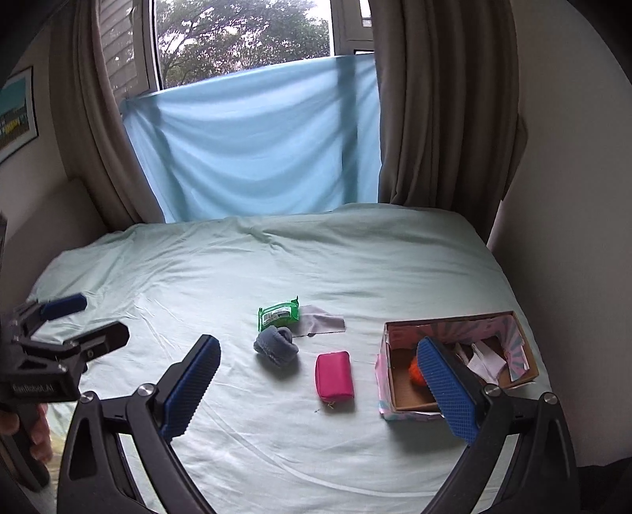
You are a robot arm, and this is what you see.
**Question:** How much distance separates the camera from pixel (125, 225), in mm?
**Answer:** It's 969mm away.

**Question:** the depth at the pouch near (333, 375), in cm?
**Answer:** Around 41.6cm.

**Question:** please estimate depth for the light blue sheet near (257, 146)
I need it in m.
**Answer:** Around 0.923m.

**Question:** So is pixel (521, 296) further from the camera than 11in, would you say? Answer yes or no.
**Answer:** Yes

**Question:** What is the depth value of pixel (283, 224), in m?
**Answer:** Around 0.790m.

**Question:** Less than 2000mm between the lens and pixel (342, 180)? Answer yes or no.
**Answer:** Yes

